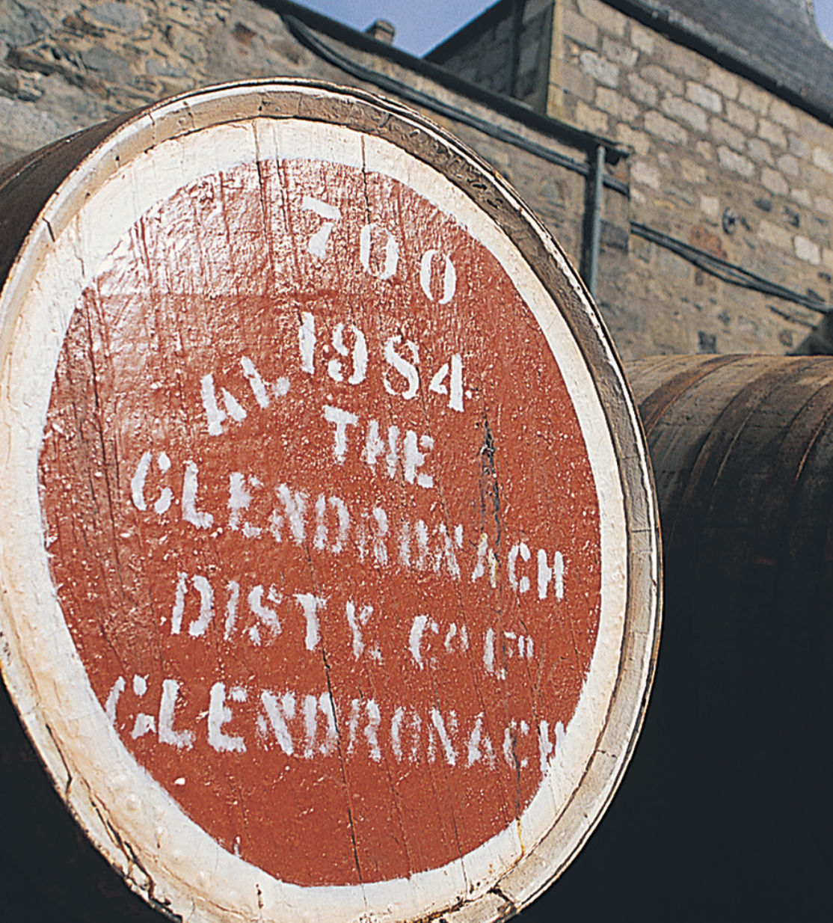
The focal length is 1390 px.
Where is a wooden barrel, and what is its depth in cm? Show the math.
Position in the image: (733, 651)
Edges: (714, 914), (751, 360)
Span in pixels = √((751 − 714)² + (914 − 360)²) = 555 px
Actual span ≈ 80.0 cm
Depth = focal length × actual span ÷ span in pixels = 1390 × 80.0 ÷ 555 = 200.4 cm
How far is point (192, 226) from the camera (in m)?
1.449
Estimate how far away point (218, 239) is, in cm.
146.4
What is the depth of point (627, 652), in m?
1.712
